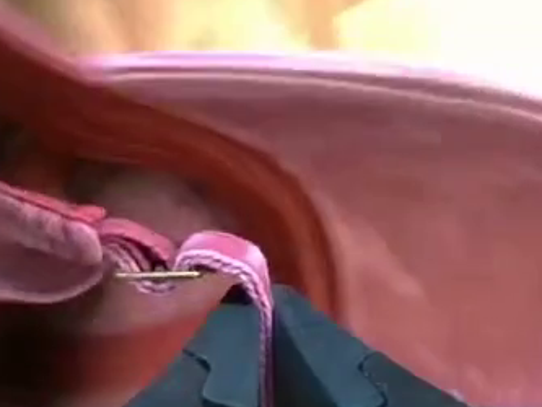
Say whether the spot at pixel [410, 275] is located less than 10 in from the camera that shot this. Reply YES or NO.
YES
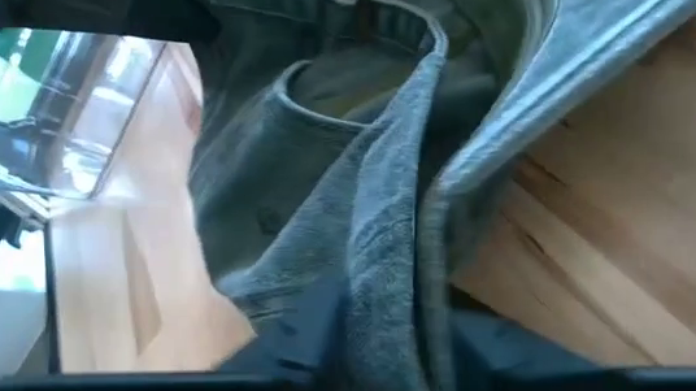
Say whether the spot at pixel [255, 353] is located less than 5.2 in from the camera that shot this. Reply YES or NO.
YES
